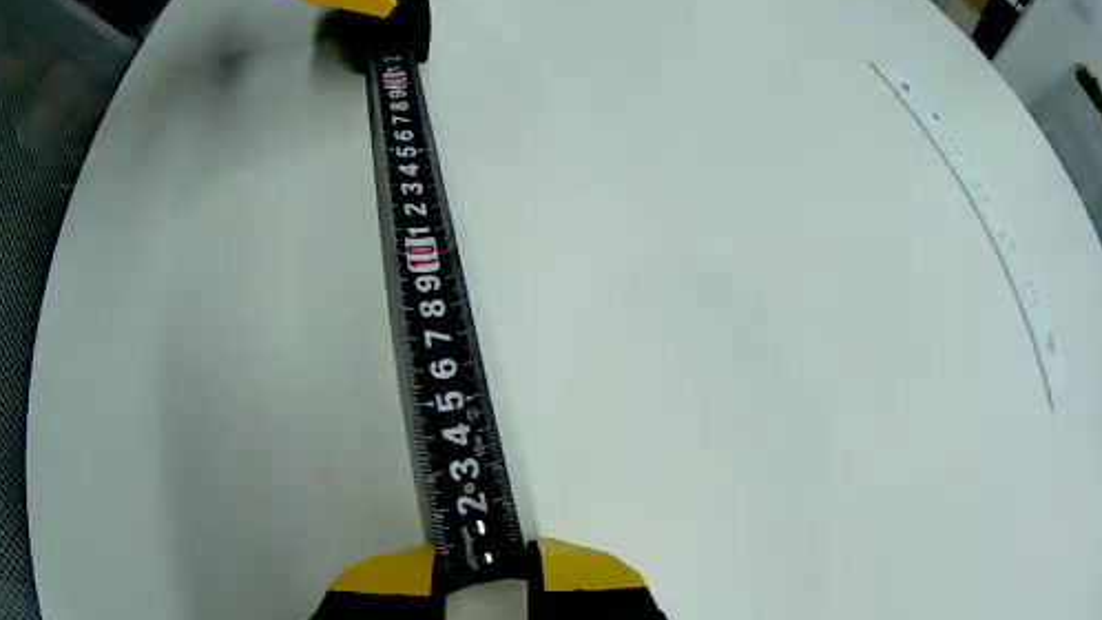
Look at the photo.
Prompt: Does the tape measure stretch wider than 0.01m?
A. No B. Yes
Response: B

